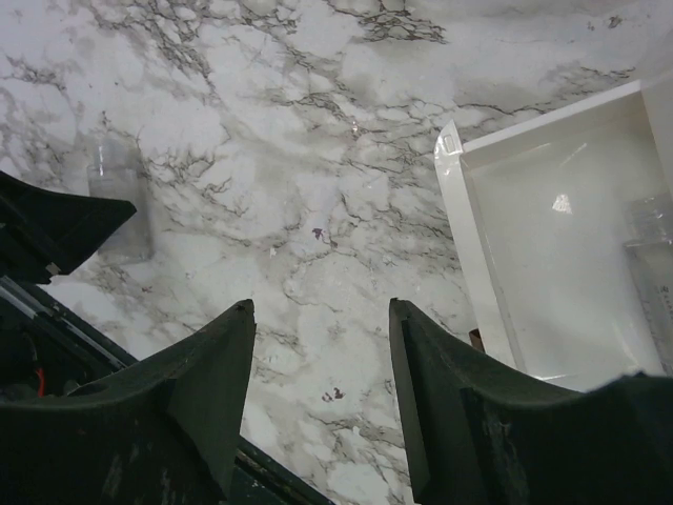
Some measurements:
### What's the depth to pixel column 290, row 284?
35.5 cm

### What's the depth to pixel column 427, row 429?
8.8 cm

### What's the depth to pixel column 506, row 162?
28.4 cm

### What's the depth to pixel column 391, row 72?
30.8 cm

